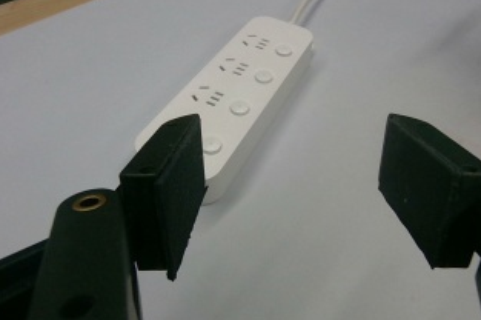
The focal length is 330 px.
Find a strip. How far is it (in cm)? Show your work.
Pixel: (238, 96)
Endpoints: (199, 72), (267, 125)
Span in pixels = √((267 - 199)² + (125 - 72)²) = 86 px
Physical span ≈ 7.4 cm
Depth = focal length × physical span / span in pixels = 330 × 7.4 / 86 = 28.4 cm
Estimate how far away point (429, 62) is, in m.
0.37
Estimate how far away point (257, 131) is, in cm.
26.9
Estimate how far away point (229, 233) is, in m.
0.23
